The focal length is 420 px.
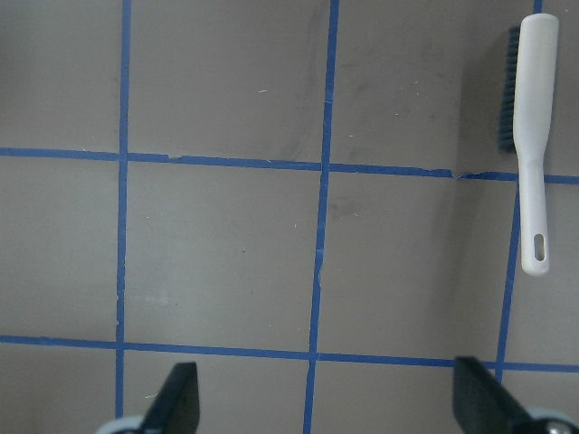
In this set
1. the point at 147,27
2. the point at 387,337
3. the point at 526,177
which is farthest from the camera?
the point at 387,337

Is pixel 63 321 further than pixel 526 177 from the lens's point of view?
Yes

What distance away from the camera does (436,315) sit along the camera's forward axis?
0.526 metres

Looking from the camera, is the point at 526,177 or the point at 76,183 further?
the point at 76,183

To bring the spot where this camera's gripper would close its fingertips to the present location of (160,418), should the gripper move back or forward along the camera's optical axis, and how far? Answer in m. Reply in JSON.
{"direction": "back", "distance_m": 0.049}

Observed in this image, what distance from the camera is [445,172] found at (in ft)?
1.661

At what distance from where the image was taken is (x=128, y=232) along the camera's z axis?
20.39 inches

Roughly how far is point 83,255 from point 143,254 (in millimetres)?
75

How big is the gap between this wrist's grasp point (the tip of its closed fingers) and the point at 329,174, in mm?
366

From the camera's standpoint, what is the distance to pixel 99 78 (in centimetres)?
49.7

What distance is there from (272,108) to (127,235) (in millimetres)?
236

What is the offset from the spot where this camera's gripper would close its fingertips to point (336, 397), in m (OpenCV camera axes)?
(0.046, 0.172, 0.379)

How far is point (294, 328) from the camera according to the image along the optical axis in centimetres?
53.0

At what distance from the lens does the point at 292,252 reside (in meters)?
0.519

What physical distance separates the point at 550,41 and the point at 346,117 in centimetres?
22.3

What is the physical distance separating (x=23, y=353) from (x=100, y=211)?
215 millimetres

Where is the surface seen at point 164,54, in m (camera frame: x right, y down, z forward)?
(-0.148, -0.192, 0.493)

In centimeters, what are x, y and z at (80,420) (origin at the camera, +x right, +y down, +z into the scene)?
(-27.5, 26.5, 54.7)

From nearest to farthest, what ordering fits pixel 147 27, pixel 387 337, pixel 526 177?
pixel 526 177
pixel 147 27
pixel 387 337

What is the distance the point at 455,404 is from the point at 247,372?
42.9 centimetres

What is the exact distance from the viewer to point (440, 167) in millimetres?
506

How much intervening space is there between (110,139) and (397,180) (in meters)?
0.349

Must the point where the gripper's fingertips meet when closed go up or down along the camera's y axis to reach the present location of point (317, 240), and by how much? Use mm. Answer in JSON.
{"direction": "up", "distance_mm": 31}

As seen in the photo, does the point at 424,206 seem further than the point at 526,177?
Yes

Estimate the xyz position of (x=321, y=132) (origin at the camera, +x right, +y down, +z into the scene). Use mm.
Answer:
(37, -103, 502)

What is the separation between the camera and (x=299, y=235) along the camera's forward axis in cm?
51.7

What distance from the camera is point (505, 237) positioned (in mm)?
515
